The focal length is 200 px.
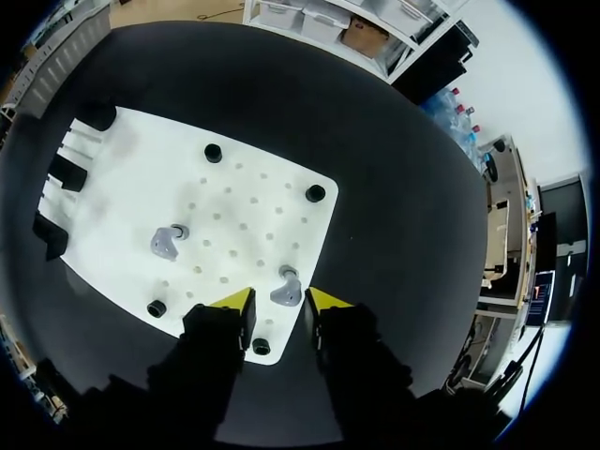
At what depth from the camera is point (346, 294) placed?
0.502 ft

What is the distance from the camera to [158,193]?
0.123 meters

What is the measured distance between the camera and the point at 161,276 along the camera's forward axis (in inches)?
4.60

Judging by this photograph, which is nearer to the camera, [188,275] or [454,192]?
[188,275]

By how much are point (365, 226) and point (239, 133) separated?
0.131 metres

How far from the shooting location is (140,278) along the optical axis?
112mm

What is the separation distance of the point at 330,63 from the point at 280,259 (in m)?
0.230

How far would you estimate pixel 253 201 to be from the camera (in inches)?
5.48

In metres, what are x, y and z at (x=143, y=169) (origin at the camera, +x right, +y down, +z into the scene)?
(-0.112, -0.039, 0.121)

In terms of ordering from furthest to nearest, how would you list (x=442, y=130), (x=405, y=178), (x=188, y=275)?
(x=442, y=130)
(x=405, y=178)
(x=188, y=275)

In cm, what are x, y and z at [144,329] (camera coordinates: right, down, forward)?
(-11.6, 9.0, 11.1)

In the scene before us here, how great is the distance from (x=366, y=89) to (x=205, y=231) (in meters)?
0.231

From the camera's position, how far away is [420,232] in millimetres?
181

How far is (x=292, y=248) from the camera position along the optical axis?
0.467ft

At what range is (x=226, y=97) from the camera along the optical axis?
0.147 meters

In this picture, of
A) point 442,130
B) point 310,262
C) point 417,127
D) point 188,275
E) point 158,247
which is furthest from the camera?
point 442,130

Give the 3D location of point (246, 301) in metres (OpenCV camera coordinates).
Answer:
(-0.020, 0.040, 0.088)

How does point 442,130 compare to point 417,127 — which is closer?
point 417,127

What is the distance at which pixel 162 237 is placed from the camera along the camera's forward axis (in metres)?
0.093

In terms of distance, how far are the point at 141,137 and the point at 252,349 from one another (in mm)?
193

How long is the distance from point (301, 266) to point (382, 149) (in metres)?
0.142

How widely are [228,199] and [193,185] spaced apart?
28 mm

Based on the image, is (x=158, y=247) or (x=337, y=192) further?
(x=337, y=192)
